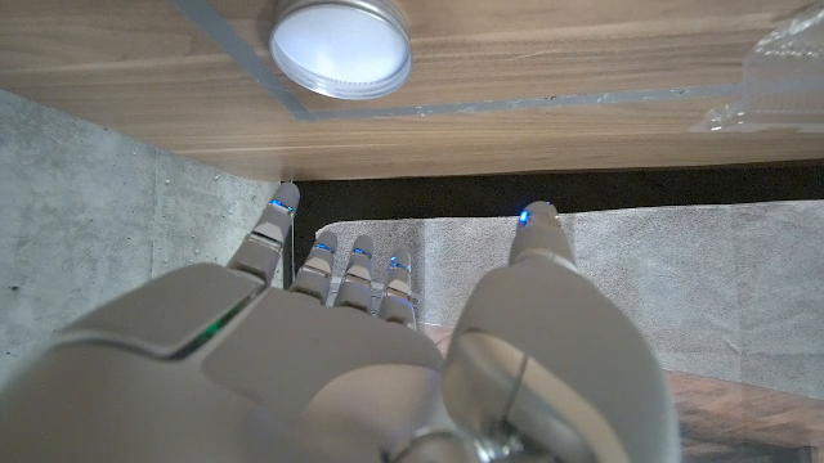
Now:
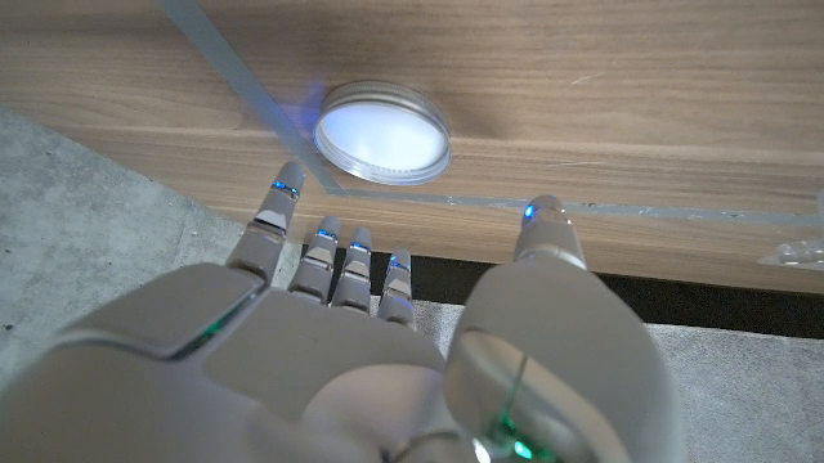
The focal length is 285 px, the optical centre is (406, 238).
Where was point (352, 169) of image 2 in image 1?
[315, 86]
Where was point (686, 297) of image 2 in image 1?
[645, 182]
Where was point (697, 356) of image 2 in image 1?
[651, 233]
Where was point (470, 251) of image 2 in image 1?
[448, 165]
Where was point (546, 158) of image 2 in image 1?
[505, 52]
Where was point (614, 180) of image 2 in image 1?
[572, 68]
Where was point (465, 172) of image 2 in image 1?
[430, 78]
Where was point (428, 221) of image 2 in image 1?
[401, 138]
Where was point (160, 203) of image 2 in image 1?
[123, 153]
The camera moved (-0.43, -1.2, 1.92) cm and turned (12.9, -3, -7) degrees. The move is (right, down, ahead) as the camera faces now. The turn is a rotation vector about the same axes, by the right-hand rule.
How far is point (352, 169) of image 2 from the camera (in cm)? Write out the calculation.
Match in image 1: (315, 86)
Lens distortion: small, but non-square pixels can throw off triangulation
Depth ~ 20.5 cm
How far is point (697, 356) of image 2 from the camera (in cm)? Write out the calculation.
Match in image 1: (651, 233)
Lens distortion: small, but non-square pixels can throw off triangulation
Depth ~ 37.3 cm
